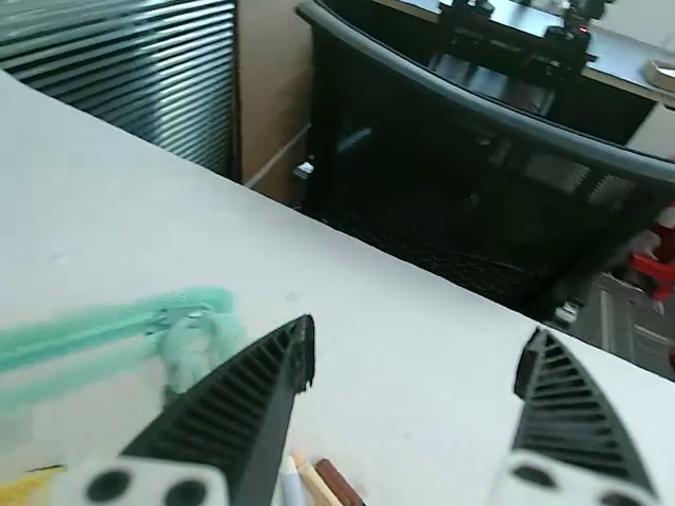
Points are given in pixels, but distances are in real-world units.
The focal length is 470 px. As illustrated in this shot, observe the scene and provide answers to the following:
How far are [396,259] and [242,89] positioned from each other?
2.834ft

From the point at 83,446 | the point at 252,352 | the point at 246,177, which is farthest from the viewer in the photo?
the point at 246,177

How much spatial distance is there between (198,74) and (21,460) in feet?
3.513

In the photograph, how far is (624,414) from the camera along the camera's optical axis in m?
0.468

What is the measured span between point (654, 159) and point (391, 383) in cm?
37.7

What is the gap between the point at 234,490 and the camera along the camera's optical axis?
7.7cm

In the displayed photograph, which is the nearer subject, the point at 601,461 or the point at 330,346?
the point at 601,461

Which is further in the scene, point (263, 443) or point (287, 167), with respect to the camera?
point (287, 167)

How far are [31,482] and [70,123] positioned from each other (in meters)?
0.475

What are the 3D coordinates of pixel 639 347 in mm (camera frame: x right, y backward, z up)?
(1030, -1680, -331)

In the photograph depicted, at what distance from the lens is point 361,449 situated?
1.253 feet

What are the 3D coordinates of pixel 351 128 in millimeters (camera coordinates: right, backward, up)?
(7, -669, 177)

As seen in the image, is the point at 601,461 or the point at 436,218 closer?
the point at 601,461

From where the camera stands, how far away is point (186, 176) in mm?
597

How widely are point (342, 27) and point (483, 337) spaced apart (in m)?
0.372

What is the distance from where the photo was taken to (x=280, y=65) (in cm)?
139.0

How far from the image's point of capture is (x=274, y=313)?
469 millimetres

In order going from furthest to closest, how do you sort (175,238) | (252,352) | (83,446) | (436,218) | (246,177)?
(246,177) > (436,218) > (175,238) > (83,446) > (252,352)

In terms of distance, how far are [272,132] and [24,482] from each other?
1309 mm

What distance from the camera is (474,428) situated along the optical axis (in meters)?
0.419

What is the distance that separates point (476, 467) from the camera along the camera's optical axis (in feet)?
1.293

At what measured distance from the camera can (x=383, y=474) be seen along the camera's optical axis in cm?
37.1

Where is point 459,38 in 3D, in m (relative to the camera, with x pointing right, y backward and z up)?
(0.301, -1.281, 0.577)
